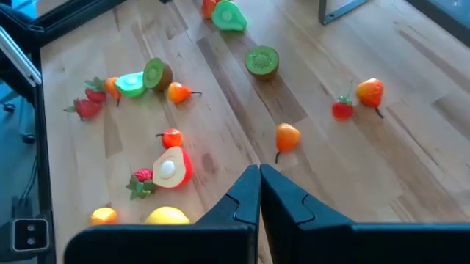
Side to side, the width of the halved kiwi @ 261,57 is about 5 cm.
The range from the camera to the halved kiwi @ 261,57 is 34 cm.
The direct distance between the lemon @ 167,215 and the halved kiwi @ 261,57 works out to 25 cm.
